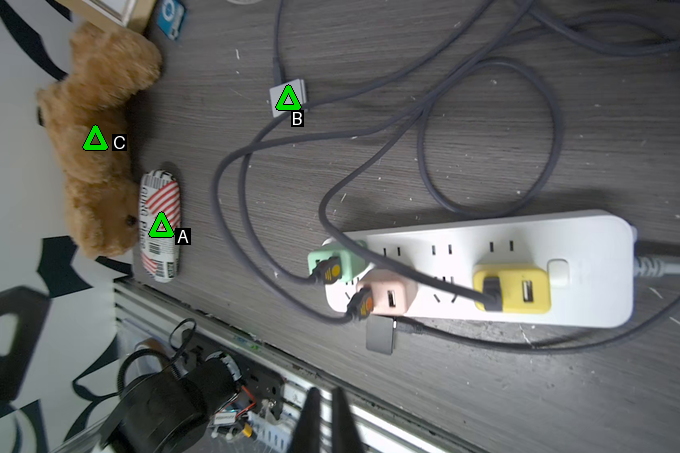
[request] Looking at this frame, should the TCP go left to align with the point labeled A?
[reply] yes
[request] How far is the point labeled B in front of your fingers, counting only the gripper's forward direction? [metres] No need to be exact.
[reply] 0.25m along the approach axis.
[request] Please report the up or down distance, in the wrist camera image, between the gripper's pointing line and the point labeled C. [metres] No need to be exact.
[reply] Target offset 0.05m up.
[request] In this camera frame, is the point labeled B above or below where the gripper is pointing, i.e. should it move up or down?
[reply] I'd say up.
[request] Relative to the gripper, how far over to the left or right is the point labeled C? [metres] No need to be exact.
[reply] It comes to 0.30m to the left.
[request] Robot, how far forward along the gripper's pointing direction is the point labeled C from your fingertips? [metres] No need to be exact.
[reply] 0.30m forward.
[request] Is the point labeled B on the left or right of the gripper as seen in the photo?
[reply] Left for the point labeled B.
